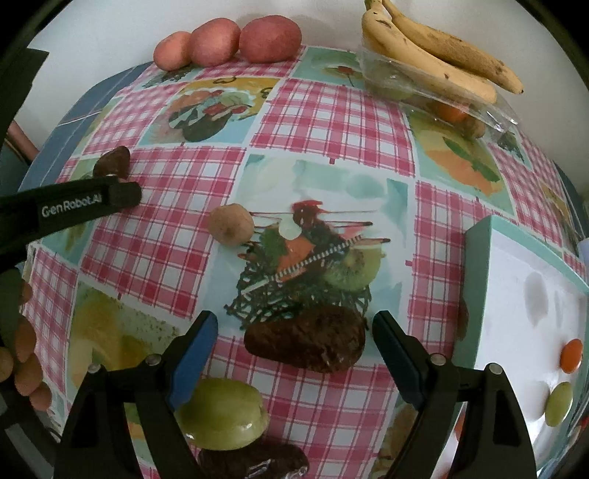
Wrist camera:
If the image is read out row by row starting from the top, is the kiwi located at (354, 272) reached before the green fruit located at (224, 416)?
yes
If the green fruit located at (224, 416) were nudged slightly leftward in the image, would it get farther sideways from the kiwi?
yes
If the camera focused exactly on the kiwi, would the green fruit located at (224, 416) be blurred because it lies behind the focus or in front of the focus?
in front of the focus
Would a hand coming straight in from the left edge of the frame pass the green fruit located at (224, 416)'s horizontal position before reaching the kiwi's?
yes
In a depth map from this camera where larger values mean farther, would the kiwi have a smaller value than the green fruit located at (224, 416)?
no
